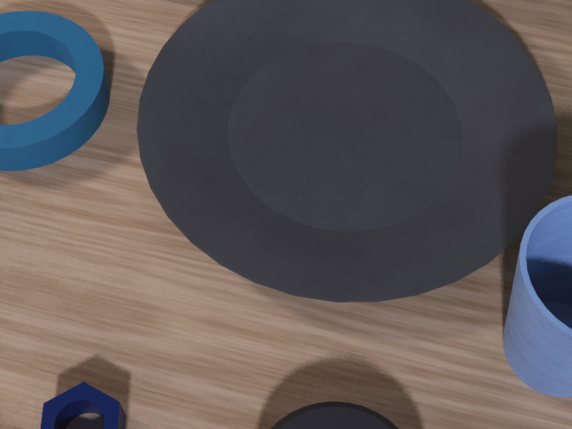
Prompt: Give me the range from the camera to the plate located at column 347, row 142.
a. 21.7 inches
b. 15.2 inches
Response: a

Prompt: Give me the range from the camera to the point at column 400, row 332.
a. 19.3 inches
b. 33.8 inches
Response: a

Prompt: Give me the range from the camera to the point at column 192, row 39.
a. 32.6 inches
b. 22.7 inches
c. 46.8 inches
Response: b

